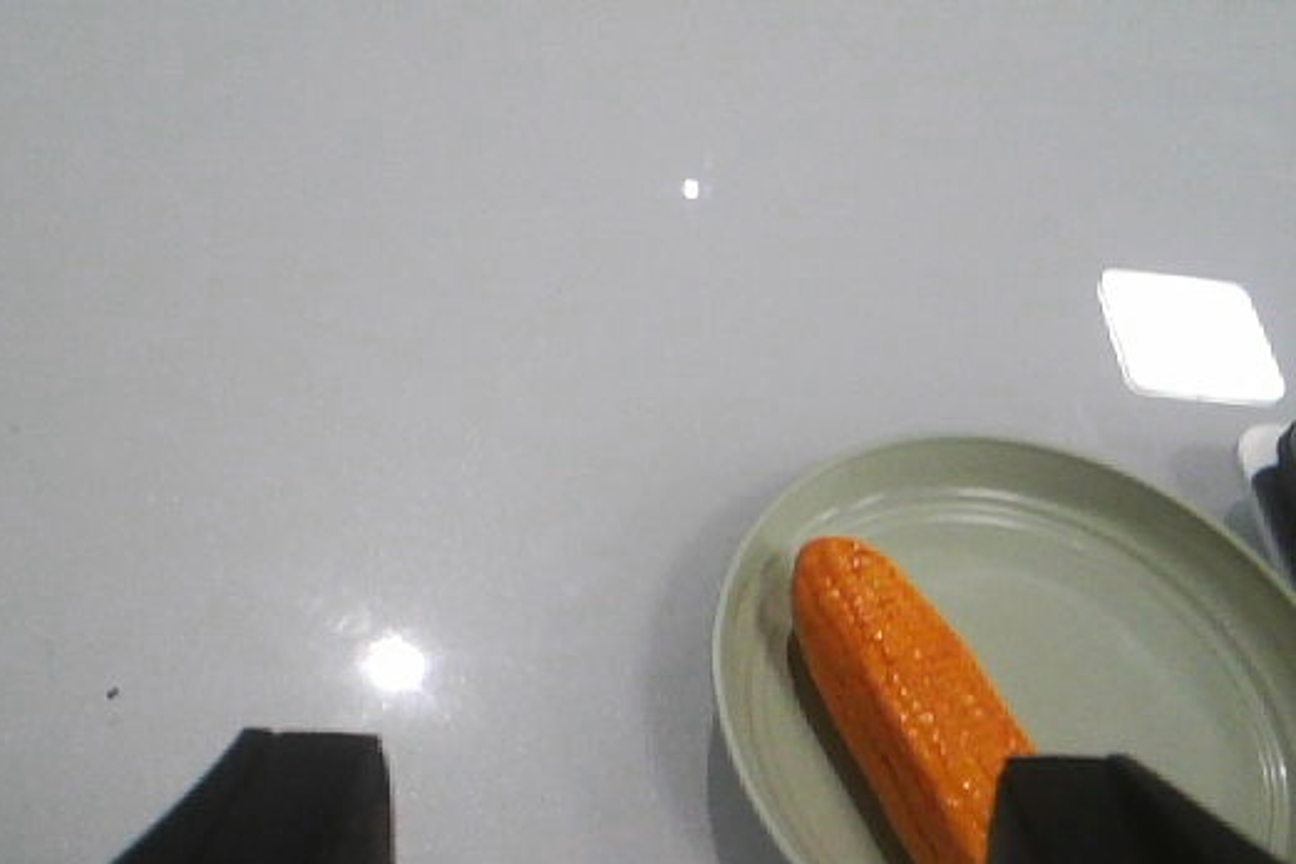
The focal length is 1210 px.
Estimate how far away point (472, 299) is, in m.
0.453
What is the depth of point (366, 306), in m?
0.442
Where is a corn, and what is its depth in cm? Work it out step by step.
Position in the image: (900, 698)
Edges: (846, 785), (1002, 698)
Size in the image = √((1002 - 846)² + (785 - 698)²) = 179 px
True size ≈ 5.2 cm
Distance = focal length · true size / size in the image = 1210 · 5.2 / 179 = 35.2 cm
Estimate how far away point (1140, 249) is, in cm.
53.9
